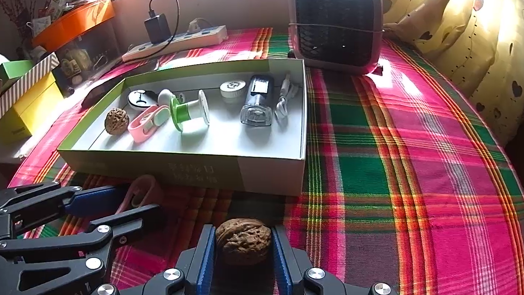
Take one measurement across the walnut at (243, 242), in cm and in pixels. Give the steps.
True span ≈ 2.4 cm
Edges: (243, 218), (243, 265)
Span in the image = 265 − 218 = 47 px
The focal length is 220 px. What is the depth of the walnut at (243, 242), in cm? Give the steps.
Depth = focal length × true span / span in the image = 220 × 2.4 / 47 = 11.2 cm
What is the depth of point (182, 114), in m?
0.191
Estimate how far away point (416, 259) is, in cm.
9.9
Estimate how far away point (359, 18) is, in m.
0.178
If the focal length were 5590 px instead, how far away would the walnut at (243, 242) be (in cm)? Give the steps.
Depth = focal length × true span / span in the image = 5590 × 2.4 / 47 = 285.4 cm
